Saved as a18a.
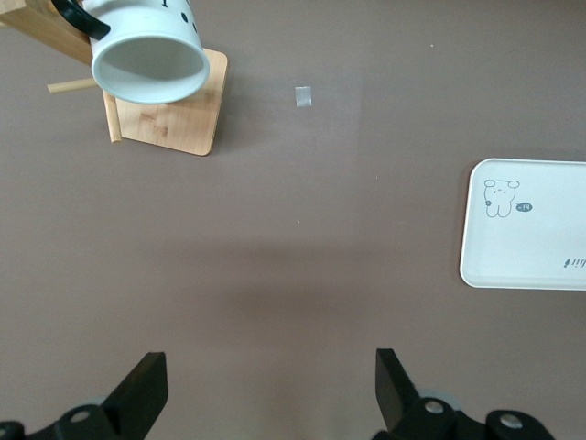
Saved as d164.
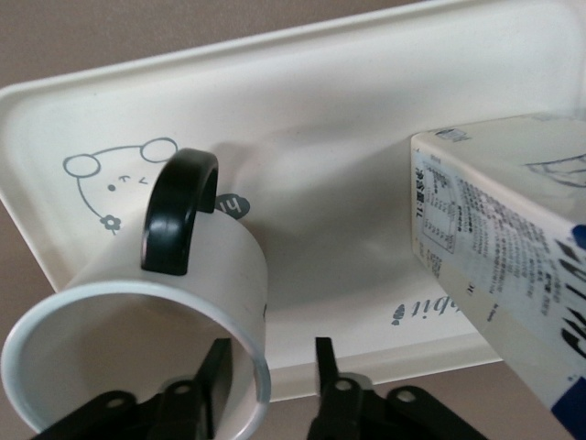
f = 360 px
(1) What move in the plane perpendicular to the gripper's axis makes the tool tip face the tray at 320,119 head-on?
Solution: Right by 2.3cm and up by 11.3cm.
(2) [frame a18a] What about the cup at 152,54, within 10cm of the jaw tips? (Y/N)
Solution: N.
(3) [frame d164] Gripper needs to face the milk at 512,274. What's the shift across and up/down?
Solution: Right by 9.0cm and up by 4.7cm.
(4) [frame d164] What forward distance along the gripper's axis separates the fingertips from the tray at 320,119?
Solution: 2.5cm.
